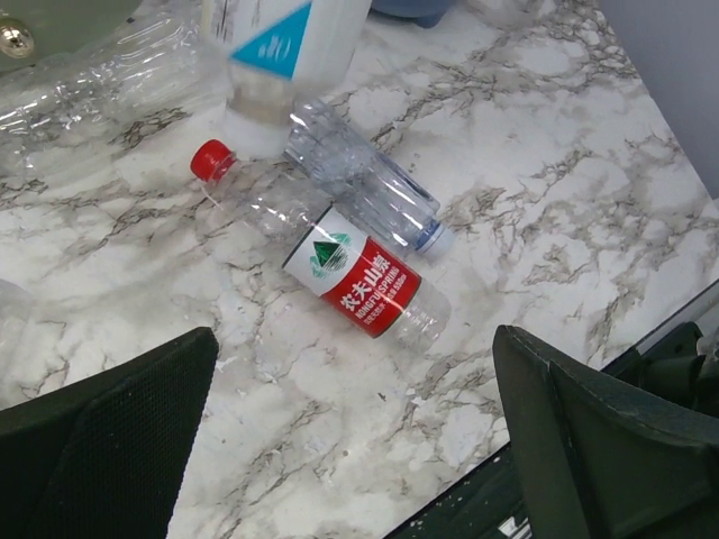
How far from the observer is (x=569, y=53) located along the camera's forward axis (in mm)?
591

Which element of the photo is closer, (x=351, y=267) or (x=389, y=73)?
(x=351, y=267)

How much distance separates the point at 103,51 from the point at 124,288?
20.0cm

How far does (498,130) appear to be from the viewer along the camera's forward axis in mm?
519

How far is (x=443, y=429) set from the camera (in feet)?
1.346

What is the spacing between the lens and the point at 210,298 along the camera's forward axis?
38.0cm

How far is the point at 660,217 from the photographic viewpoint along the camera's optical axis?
22.20 inches

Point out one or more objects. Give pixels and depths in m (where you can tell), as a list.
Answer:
- red cap [212, 161]: 0.364 m
- table [357, 450]: 0.383 m
- clear bottle [369, 185]

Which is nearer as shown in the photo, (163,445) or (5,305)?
(163,445)

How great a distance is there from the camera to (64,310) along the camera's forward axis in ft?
1.138

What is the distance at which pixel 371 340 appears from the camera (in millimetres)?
411

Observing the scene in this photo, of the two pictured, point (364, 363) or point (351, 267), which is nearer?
point (351, 267)

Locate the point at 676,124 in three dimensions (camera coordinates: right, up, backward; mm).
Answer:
(436, 200, -649)

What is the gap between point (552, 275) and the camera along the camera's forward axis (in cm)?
49.1

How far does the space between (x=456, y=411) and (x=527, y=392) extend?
31.7 cm

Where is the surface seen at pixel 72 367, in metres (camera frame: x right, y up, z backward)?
(-0.197, -0.068, -0.339)

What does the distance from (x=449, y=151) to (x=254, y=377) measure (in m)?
0.290

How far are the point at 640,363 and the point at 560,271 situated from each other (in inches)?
5.00
